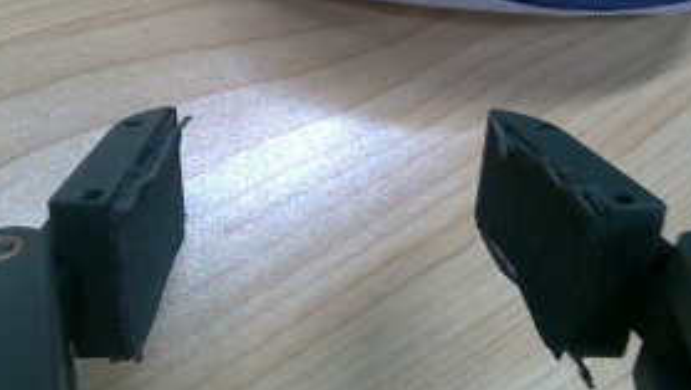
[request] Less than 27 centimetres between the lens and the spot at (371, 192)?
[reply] yes
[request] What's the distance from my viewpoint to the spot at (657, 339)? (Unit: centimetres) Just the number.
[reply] 7.4
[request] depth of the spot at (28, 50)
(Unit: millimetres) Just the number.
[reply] 111
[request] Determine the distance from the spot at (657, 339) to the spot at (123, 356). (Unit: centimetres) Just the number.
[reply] 7.1
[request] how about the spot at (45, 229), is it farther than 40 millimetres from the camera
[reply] yes
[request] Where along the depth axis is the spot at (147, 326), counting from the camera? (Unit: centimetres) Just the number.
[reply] 8.0
